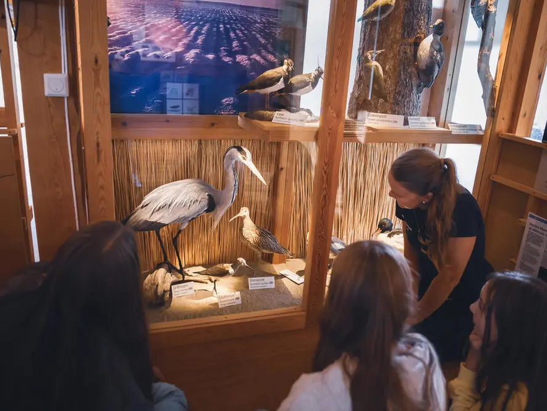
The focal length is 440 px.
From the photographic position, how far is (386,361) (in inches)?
38.4

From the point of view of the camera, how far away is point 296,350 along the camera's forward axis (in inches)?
81.6

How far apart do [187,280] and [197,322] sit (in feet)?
0.77

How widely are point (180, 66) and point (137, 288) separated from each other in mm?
1200

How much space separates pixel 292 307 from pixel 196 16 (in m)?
1.43

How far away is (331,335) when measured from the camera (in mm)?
1028

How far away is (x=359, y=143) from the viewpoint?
238cm

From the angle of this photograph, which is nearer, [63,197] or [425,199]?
[425,199]

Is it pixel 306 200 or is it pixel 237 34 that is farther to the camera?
pixel 306 200

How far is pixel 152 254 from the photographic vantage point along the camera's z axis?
2.21 meters

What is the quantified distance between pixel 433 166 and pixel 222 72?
1023mm

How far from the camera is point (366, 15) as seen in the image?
6.58 ft

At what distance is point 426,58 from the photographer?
83.2 inches

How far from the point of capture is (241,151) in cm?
216

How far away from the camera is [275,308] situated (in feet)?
7.28

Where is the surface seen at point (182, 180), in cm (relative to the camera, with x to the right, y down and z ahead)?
(-43, -12, 212)

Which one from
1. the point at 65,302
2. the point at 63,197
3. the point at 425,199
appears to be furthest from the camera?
the point at 63,197

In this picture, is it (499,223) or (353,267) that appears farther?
(499,223)

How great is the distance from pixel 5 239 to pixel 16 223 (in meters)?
0.09

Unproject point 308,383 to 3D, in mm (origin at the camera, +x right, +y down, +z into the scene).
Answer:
(78, 399, 997)

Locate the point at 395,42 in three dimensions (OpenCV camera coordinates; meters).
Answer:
(0.57, -0.76, 2.07)

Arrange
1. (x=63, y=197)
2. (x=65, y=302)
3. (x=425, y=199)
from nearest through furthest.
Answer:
(x=65, y=302), (x=425, y=199), (x=63, y=197)

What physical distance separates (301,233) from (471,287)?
89 centimetres
